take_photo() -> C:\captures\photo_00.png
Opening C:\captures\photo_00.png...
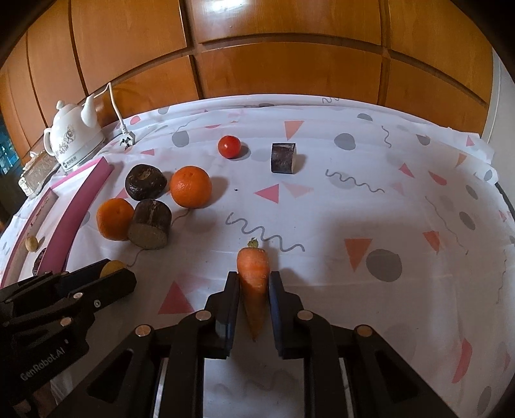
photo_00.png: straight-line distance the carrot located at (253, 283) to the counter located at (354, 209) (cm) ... 11.5
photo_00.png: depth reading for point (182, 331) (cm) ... 6.8
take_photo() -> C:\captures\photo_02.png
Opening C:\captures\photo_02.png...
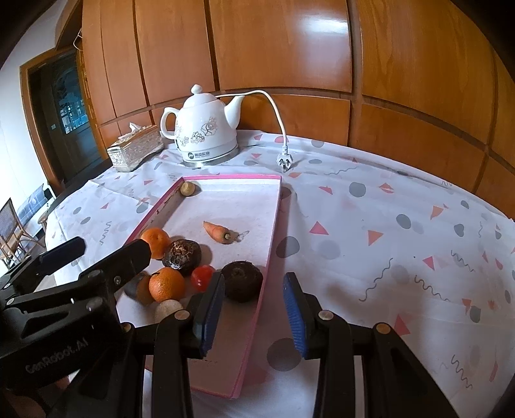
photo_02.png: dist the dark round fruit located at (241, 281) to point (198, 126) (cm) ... 35.8
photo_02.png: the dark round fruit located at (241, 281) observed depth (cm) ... 17.9
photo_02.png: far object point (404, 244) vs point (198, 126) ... point (198, 126)
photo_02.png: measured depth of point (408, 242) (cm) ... 23.0
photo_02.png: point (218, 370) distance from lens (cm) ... 13.7
